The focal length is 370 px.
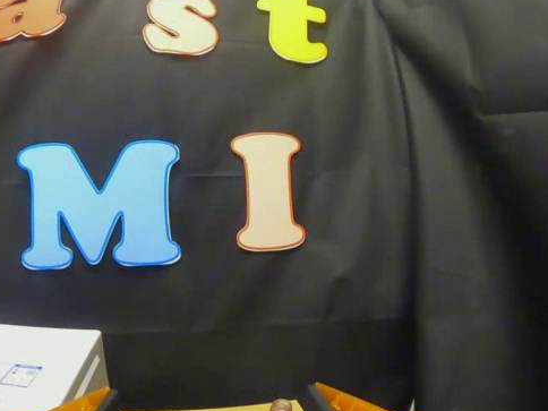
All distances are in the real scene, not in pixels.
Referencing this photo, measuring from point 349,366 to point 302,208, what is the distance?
1.381 ft

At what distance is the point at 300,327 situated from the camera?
0.742m

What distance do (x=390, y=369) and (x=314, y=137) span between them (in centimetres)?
62.5

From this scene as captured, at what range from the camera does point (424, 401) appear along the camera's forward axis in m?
0.602

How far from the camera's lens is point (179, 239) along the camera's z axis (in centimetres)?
69.6

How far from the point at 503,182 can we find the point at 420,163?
0.632 feet

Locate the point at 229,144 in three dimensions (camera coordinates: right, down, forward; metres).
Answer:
(-0.089, -0.144, 0.734)

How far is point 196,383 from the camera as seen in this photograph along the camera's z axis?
688 millimetres

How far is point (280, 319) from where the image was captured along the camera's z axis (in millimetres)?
735

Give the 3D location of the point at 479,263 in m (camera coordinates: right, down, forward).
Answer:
(0.396, 0.110, 0.604)

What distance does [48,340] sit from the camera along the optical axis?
1.412 ft

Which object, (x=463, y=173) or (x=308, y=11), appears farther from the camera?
(x=308, y=11)

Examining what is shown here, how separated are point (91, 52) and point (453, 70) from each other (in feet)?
2.491

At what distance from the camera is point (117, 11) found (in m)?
0.658

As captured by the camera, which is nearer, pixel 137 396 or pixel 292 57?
pixel 137 396

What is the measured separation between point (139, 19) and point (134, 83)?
0.189 meters

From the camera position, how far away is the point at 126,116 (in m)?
0.667

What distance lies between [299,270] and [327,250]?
0.077 meters

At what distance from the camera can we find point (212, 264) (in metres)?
0.714

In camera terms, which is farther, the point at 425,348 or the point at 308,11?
the point at 308,11

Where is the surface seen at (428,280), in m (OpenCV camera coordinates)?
(0.317, 0.160, 0.672)
